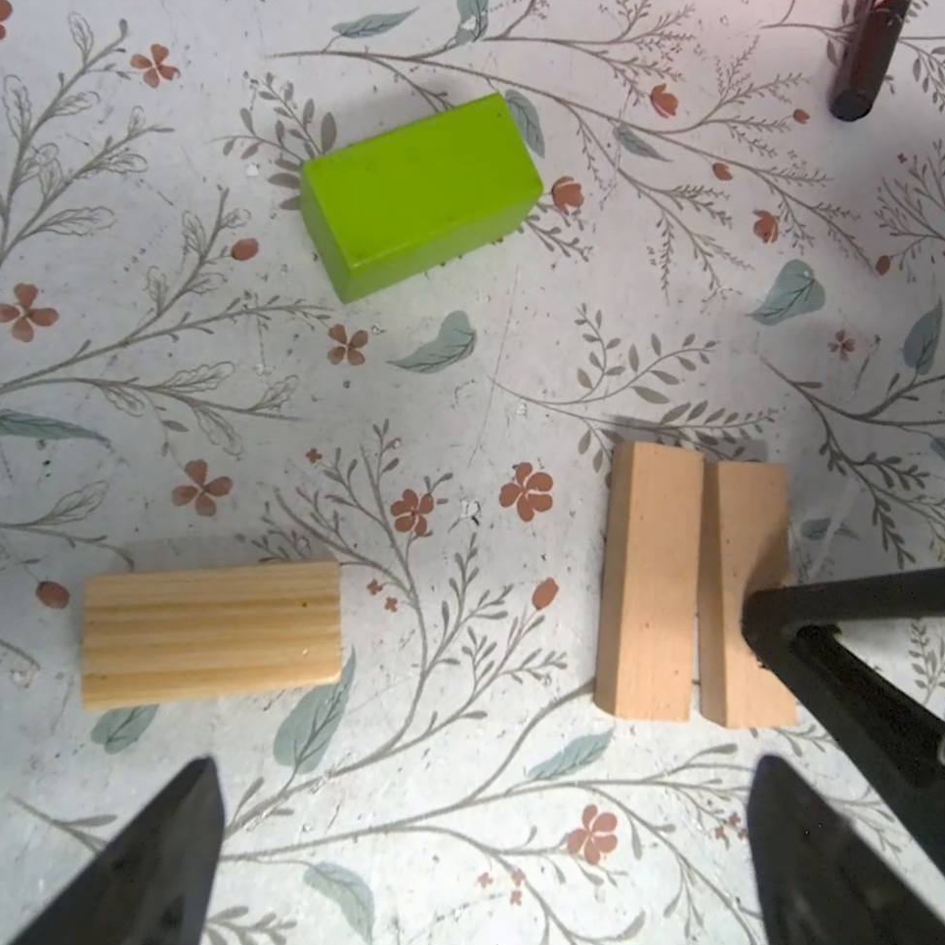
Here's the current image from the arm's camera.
The straight-line distance between the gripper tips and the black pen is 271 millimetres.
Comparing distances from the fingertips to the grooved block at x=747, y=699 and to the pale wood block at x=238, y=629, the shorter one belongs to the pale wood block.
The up/down move of the end effector in its own frame that lines it up with the lime-green block at x=420, y=193 is 59 millimetres up.
With respect to the gripper tips, the lateral displacement of the lime-green block at x=420, y=193 is 15 millimetres to the left.
The along-axis distance from the fingertips to the lime-green block at x=420, y=193 works out to 123 millimetres.
